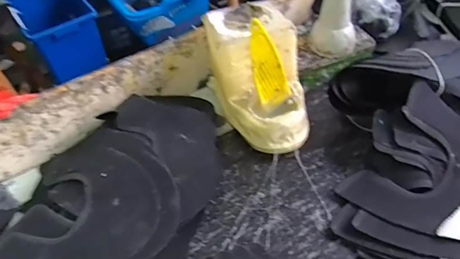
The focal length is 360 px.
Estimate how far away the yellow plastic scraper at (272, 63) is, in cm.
44.4
